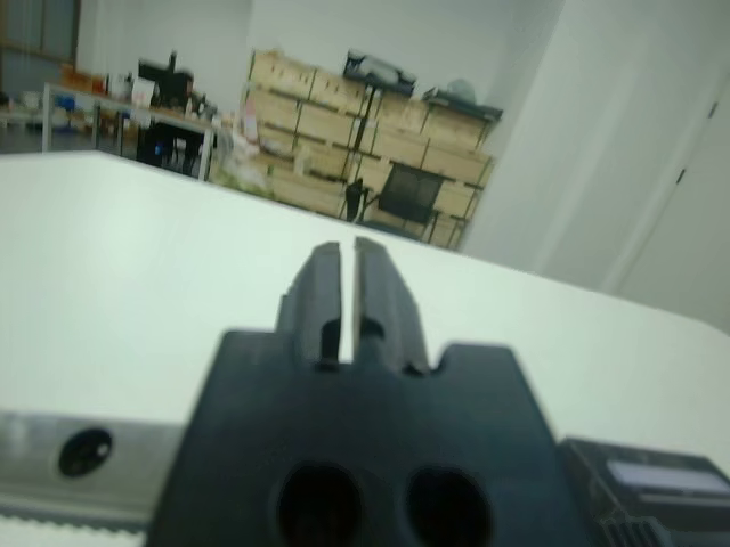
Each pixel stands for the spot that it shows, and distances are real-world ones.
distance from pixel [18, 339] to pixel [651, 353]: 63 cm
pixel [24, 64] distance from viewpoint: 318 cm
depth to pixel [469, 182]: 265 cm
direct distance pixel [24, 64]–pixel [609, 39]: 506 cm
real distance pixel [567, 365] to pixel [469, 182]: 258 cm
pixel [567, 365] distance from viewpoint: 33 cm
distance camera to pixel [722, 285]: 181 cm
